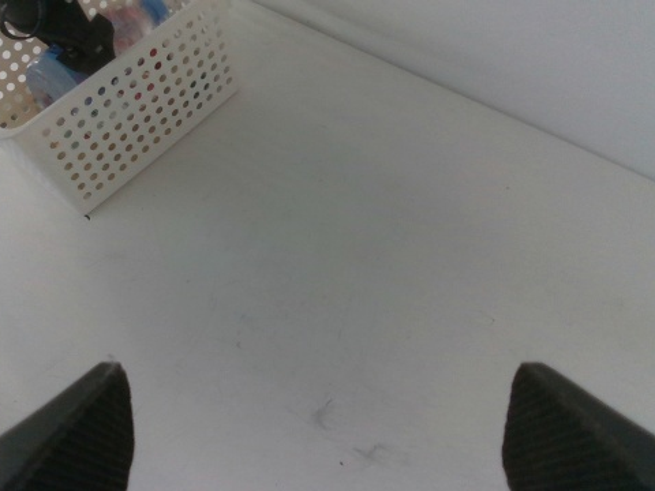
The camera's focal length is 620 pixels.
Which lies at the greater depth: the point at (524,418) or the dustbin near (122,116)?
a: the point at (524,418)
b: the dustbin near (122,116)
b
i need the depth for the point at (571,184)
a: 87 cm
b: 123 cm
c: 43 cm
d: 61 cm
d
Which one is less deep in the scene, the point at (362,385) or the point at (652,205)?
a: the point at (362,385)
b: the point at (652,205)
a
